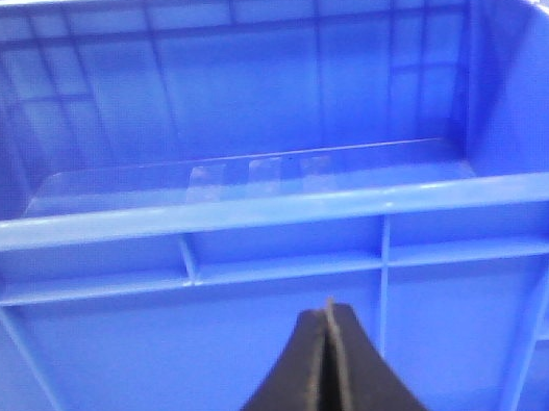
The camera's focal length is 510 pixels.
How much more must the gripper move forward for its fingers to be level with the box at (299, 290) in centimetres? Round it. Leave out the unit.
6
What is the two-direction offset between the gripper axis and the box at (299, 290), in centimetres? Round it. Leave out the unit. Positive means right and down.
(-1, 2)
